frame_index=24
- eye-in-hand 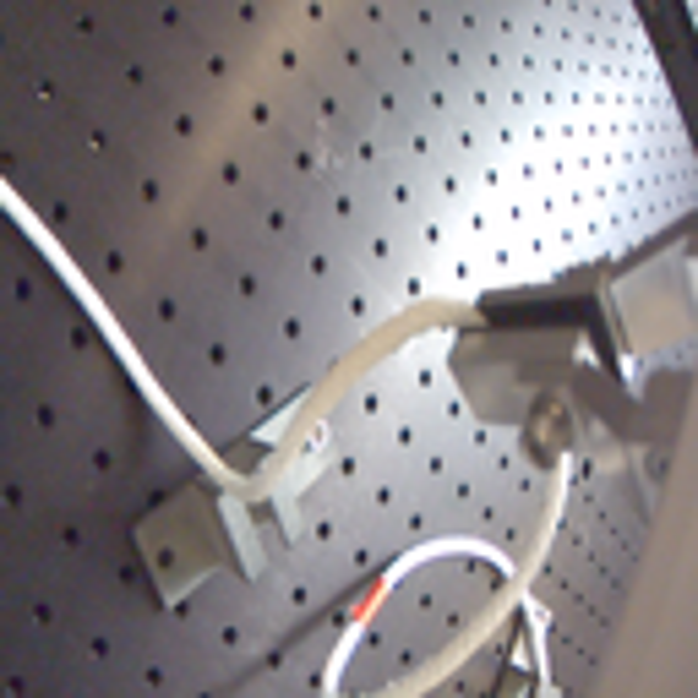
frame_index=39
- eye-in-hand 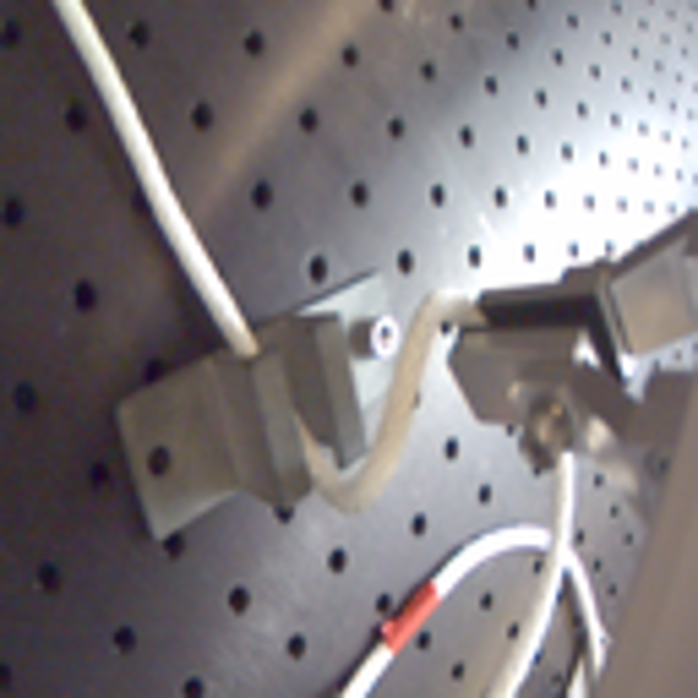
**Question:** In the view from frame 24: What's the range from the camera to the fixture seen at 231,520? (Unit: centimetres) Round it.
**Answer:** 20 centimeters

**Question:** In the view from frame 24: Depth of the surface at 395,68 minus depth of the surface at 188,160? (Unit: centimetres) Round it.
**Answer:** 6 centimeters

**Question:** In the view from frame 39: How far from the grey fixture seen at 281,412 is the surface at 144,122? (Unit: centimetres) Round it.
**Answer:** 7 centimeters

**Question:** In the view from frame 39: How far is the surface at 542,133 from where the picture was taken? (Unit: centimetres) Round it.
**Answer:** 24 centimeters

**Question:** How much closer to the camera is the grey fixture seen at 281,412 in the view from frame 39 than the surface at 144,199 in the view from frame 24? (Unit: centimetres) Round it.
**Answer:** 7 centimeters

